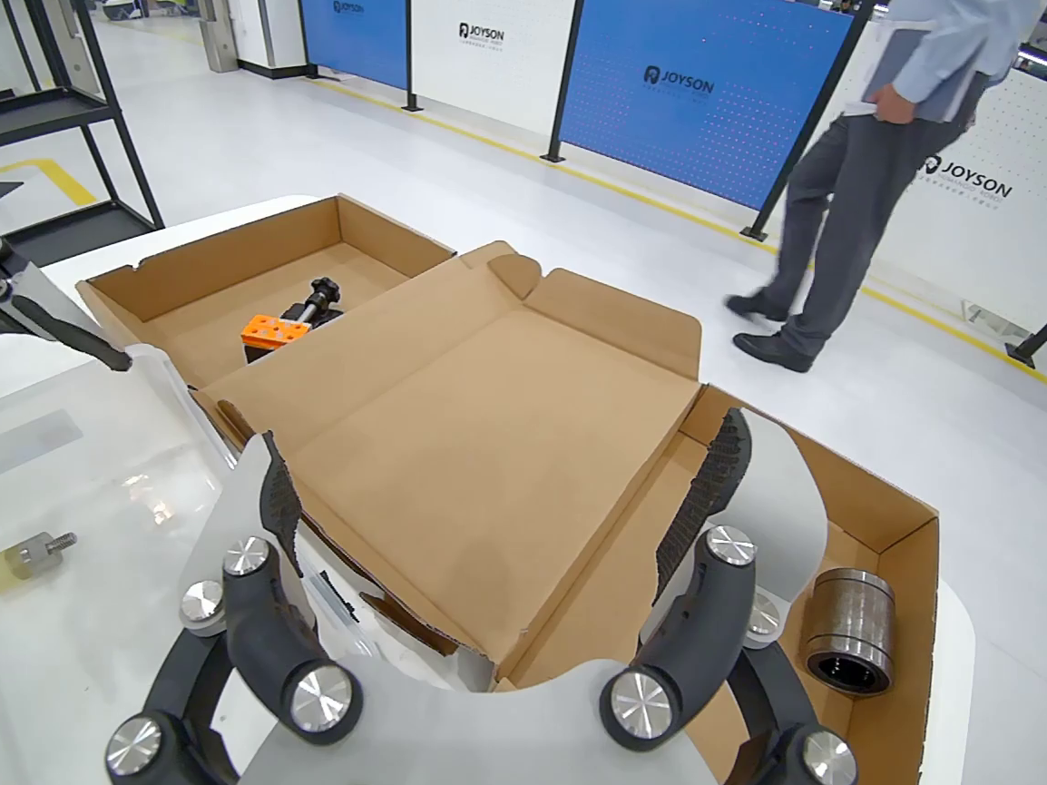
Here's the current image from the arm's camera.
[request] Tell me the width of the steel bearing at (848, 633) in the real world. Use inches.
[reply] 2.3 in.
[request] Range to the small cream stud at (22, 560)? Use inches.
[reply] 11.8 in.
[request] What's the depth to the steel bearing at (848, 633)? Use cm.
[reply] 27.1 cm.
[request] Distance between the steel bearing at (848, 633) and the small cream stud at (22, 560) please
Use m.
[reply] 0.564 m.
